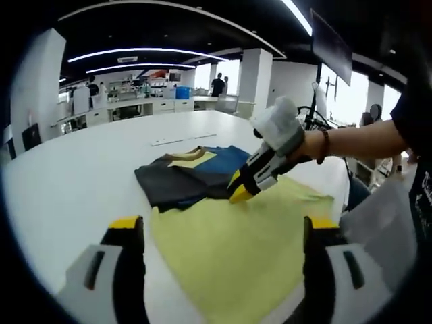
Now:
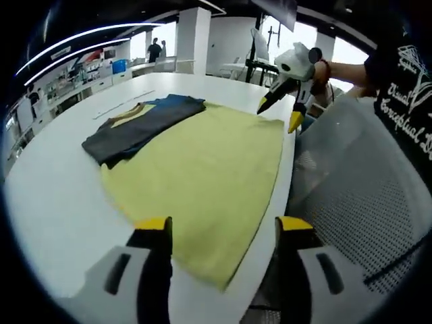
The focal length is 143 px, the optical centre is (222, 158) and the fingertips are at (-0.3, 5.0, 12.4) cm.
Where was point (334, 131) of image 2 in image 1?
[376, 213]
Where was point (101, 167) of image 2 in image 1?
[152, 209]
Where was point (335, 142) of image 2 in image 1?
[376, 223]
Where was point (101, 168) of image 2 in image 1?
[152, 210]
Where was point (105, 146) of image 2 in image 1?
[159, 186]
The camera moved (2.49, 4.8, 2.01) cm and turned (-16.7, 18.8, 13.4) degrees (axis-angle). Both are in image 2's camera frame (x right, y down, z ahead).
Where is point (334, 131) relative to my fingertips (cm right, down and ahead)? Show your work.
Same point in image 1: (376, 213)
Lens distortion: too large to triangulate
Depth by eye ≈ 18.2 cm
Right of the camera ≈ 18.9 cm
Down from the camera ≈ -4.5 cm
From the fingertips = (right, down, depth) − fingertips = (18.9, -4.5, 18.2) − (-0.3, 5.0, 12.4) = (19.2, -9.5, 5.8) cm
Is that point where the fingertips would close? no
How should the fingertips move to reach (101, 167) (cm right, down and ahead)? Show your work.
Same point in image 1: (152, 209)
Lens distortion: too large to triangulate
Depth by eye ≈ 17.7 cm
Right of the camera ≈ -20.5 cm
Down from the camera ≈ 1.4 cm
From the fingertips = (right, down, depth) − fingertips = (-20.5, 1.4, 17.7) − (-0.3, 5.0, 12.4) = (-20.2, -3.6, 5.3) cm
Is that point where the fingertips would close? no
